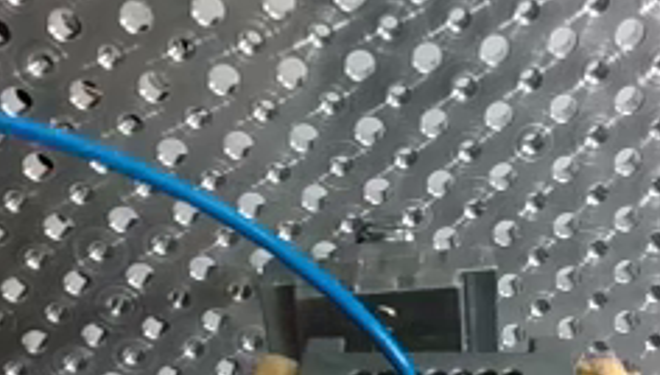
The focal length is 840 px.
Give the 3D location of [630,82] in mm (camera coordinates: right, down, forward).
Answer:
(90, -32, 247)

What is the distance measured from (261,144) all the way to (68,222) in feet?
0.22

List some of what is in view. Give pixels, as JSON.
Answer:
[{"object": "blue cable", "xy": [113, 158]}, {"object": "holder", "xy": [378, 298]}]

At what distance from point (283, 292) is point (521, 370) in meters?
0.05

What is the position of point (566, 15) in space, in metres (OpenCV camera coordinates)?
(0.068, -0.049, 0.241)

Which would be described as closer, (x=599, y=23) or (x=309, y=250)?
(x=599, y=23)

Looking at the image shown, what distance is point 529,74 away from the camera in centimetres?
25.1

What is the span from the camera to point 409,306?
141mm

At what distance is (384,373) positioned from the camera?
11.7cm

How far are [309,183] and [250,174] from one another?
1.8 centimetres

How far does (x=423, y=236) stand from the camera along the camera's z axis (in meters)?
0.27

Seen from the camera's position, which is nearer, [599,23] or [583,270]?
[599,23]

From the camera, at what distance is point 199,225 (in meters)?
0.27

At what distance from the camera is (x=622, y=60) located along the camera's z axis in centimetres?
24.5

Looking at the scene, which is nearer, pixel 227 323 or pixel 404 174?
pixel 404 174

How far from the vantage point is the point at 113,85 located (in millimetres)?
254

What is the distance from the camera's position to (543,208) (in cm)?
26.3

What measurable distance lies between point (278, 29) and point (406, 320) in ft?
0.42
